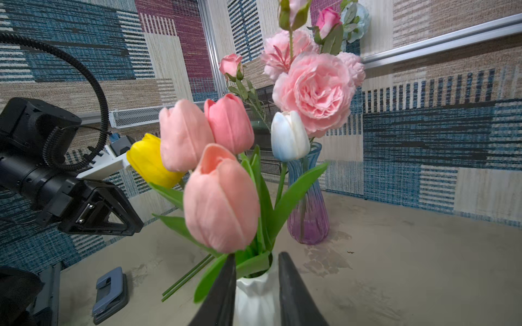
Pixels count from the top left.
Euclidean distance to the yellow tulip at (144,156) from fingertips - 4.3 inches
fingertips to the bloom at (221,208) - 1.8 inches
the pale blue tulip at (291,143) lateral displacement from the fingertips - Right by 1.1 inches
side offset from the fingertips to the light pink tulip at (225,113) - Left by 1.0 inches
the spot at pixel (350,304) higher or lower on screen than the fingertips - Lower
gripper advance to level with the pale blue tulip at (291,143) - 3.4 inches
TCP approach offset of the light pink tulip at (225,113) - 2.7 inches
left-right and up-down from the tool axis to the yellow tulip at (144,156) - Left by 3.4 inches and up by 1.2 inches
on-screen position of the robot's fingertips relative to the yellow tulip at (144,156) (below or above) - Below
